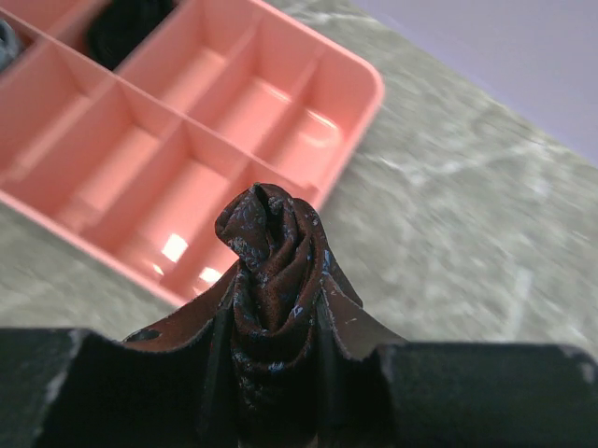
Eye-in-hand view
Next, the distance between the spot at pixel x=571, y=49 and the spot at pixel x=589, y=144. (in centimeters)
about 11.8cm
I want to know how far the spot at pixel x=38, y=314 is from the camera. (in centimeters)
about 27.9cm
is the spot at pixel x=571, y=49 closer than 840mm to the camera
yes
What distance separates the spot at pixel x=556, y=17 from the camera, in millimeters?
about 336mm
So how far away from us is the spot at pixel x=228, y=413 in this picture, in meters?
about 0.091m
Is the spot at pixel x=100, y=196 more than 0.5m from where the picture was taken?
no
